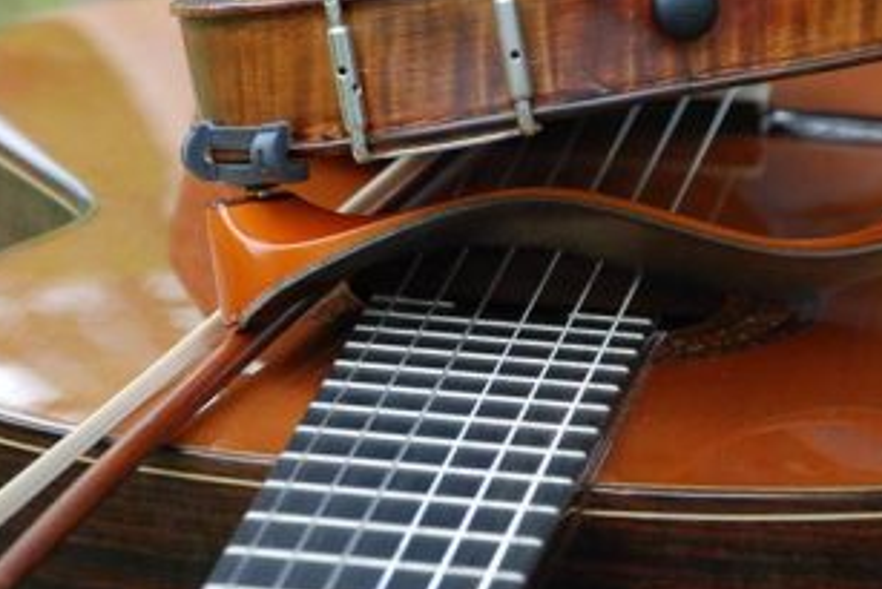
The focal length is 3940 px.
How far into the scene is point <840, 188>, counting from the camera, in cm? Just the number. 106.8
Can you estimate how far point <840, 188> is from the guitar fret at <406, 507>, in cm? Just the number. 25.1
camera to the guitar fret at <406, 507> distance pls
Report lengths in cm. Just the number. 85.1
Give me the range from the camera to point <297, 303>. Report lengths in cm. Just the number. 93.3
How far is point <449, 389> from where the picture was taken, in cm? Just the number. 90.2
